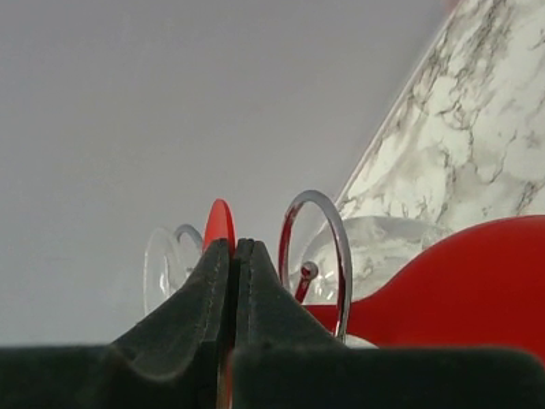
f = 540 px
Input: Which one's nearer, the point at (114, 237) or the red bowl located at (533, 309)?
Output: red bowl located at (533, 309)
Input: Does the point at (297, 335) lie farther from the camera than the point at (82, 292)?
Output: no
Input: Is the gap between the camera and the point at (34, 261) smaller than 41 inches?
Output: yes
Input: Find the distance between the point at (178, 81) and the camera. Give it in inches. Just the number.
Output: 20.2
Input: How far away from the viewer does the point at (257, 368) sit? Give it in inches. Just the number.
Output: 1.3
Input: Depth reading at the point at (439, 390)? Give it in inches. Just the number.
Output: 1.3
